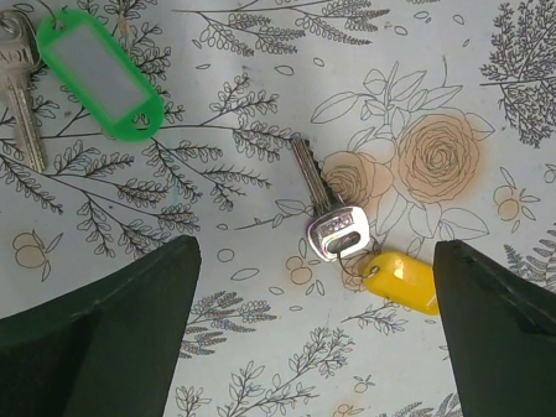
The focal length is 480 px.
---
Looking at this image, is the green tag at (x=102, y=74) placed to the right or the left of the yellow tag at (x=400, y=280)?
Left.

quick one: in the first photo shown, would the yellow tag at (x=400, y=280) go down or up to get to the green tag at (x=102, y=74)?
Up.

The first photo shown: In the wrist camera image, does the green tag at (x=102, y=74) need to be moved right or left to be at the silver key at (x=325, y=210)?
Right.

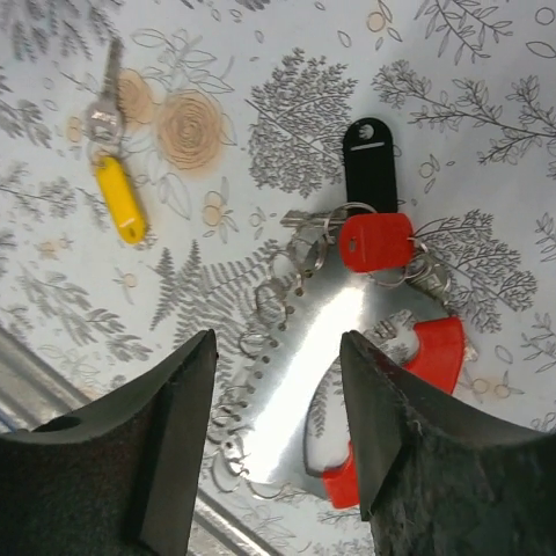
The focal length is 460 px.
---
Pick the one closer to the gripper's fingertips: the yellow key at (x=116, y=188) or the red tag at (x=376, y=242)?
The red tag.

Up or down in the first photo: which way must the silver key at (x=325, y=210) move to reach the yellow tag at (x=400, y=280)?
Down.

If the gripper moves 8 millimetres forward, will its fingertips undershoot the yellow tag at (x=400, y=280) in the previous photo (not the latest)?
Yes.

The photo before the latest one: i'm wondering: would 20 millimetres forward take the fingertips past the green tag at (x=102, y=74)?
No.

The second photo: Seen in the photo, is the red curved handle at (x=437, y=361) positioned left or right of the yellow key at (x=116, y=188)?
Right.

